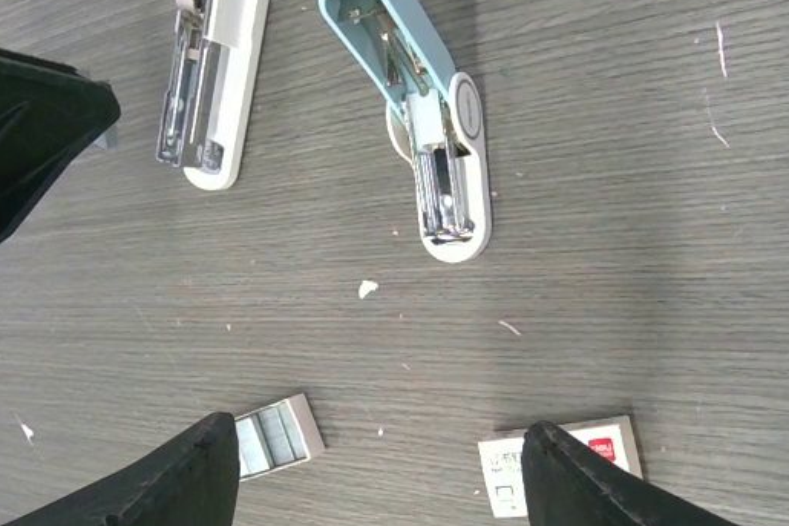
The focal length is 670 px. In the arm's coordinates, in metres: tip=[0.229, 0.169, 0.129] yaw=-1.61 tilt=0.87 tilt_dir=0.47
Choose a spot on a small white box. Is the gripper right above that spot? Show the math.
Small white box: at (506, 485)
Going straight down, the gripper lands at: (541, 363)
Offset right in the image ≈ -0.008 m
Offset up in the image ≈ -0.045 m
Image right, in the arm's axes = (cos(yaw), sin(yaw)) = (cos(-1.61), sin(-1.61)) = (-0.039, -0.999)
Image up, in the arm's axes = (-sin(yaw), cos(yaw)) = (0.999, -0.039)
Move = offset right × image right + offset up × image up = -0.008 × (-0.039, -0.999) + (-0.045) × (0.999, -0.039) = (-0.045, 0.010) m
Target = tip + move = (0.229, 0.169) + (-0.045, 0.010) = (0.184, 0.179) m
Distance to move = √((-0.045)² + 0.010²) = 0.046 m
Lined up (within 0.02 m)? 0.046 ≥ 0.02, so no
